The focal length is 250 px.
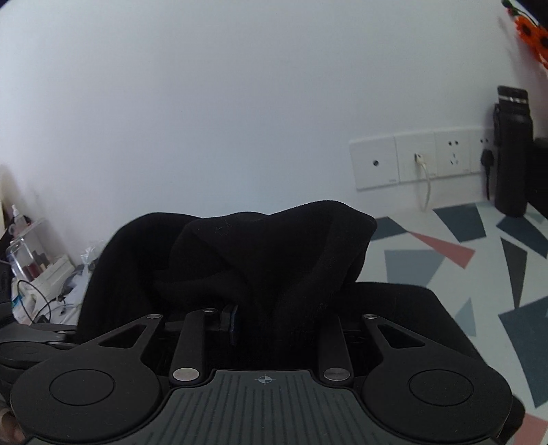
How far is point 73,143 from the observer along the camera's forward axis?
1.595 feet

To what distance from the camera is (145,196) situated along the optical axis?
535mm

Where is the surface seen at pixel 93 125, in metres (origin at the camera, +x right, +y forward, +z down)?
(-0.392, 0.454, -0.263)

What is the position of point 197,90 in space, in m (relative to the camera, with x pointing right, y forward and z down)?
(-0.118, 0.395, -0.269)

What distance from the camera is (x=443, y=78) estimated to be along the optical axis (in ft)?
0.974

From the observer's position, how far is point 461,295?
0.826 feet

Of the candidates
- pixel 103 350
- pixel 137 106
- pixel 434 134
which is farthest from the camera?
pixel 137 106

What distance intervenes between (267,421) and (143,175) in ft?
1.847

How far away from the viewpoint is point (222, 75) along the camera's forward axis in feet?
1.230

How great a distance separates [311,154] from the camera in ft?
1.408

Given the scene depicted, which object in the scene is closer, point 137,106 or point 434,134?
point 434,134

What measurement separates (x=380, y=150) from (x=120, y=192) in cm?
56.9

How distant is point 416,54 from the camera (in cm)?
28.9

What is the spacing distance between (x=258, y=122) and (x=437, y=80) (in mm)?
340

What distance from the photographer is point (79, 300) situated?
0.523m

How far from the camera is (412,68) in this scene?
30.6 cm

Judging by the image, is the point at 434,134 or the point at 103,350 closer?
the point at 103,350

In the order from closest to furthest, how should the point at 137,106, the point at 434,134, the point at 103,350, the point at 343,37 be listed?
the point at 103,350 < the point at 343,37 < the point at 434,134 < the point at 137,106

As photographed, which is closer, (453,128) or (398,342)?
(398,342)

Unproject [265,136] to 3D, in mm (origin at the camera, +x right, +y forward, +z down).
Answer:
(4, 425, -181)

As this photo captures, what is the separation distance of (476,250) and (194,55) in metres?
0.575

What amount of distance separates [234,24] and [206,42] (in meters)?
0.058

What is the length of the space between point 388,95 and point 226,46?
0.289 meters
